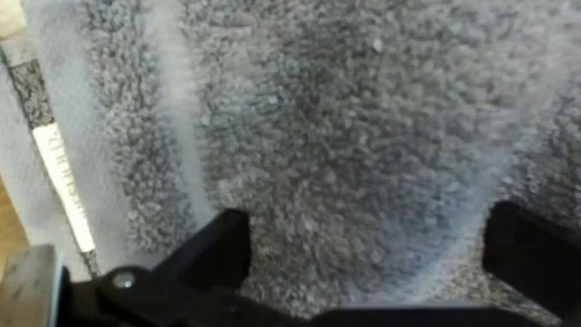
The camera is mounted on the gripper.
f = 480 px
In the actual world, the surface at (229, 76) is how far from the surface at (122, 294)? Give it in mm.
67mm
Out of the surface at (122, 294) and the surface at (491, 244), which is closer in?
the surface at (122, 294)
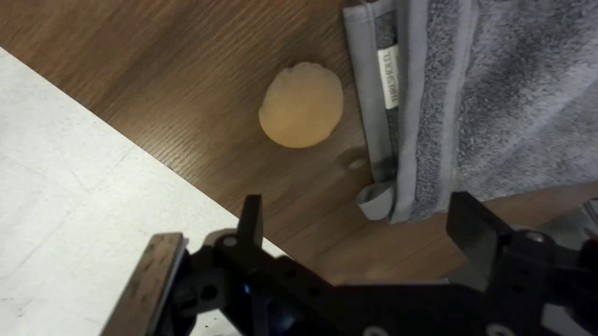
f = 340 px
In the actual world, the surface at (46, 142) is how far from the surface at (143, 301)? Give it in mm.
1165mm
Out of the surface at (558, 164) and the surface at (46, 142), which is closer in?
the surface at (558, 164)
